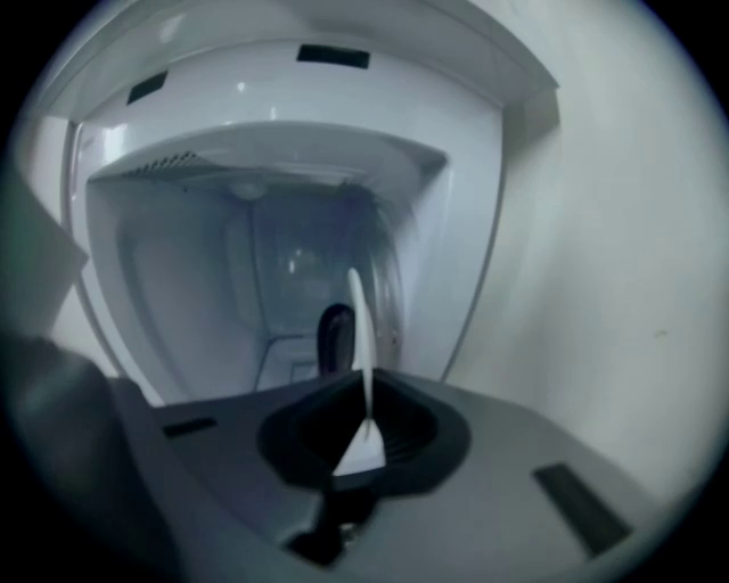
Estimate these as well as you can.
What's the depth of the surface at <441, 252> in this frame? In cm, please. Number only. 7.2
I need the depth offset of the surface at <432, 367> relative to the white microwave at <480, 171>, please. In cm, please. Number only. 4.4
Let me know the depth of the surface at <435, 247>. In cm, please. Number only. 7.4
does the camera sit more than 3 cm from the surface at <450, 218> yes
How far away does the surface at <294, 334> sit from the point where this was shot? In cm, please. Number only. 34.0
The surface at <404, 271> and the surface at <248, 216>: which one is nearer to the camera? surface at <404, 271>
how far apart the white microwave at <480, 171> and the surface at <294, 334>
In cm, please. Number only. 37.7
